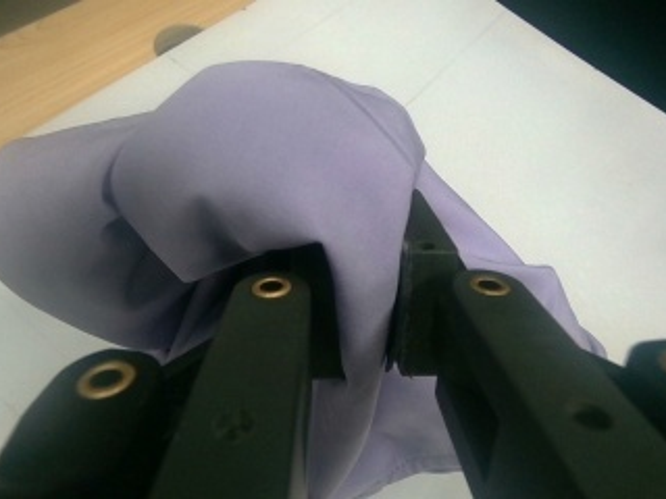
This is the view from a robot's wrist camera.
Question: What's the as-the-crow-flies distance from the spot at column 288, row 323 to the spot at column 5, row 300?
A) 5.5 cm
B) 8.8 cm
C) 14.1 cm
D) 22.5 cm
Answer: D

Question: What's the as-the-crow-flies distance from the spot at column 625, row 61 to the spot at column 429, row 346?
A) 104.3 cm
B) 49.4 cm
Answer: B

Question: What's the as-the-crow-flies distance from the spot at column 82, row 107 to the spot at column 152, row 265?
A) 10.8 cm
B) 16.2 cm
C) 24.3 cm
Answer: C

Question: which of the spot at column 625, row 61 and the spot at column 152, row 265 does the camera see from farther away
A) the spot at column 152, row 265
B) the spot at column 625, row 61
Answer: B

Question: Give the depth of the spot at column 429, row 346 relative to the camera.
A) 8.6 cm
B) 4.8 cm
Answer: A

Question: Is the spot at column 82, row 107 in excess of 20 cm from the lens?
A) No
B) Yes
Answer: B

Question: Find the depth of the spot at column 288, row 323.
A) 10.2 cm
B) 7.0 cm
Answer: B

